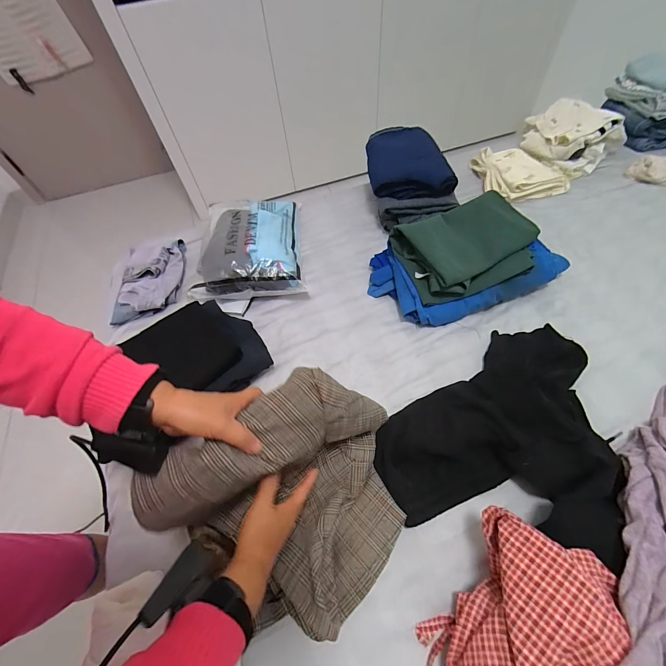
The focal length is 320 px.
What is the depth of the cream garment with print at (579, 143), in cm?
90.6
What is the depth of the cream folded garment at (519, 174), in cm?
89.2
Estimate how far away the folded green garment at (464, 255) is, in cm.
66.4
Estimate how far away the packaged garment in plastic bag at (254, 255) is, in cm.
75.3
